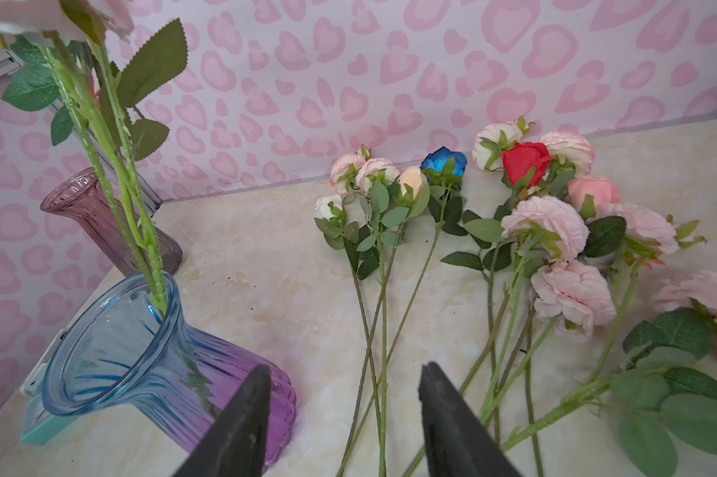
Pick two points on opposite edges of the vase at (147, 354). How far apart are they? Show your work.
Physical size ≈ 22.1 cm
Endpoints: (68, 332), (295, 396)
Size in pixels = √((295 - 68)² + (396 - 332)²) = 236 px
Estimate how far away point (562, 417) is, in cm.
27.7
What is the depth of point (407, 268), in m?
0.437
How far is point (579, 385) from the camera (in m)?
0.289
